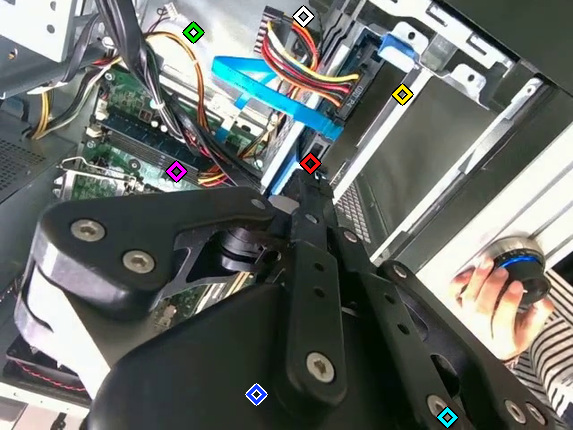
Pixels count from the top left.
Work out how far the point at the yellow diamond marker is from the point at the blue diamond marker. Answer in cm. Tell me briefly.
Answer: I get 16.0cm.
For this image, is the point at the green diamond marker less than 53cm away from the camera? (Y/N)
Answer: Y
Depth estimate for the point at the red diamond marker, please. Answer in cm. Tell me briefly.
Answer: Maybe 19.8cm.
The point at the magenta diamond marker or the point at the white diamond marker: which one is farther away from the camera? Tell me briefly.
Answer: The point at the magenta diamond marker, by depth.
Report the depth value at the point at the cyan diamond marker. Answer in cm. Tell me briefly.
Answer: I'd say 6.5cm.
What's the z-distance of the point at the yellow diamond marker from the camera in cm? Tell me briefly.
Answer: It's roughly 17.6cm from the lens.
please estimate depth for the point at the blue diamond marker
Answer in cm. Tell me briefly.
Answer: Approximately 6.0cm.
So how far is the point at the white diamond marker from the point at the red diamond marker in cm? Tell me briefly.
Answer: ~16.6cm
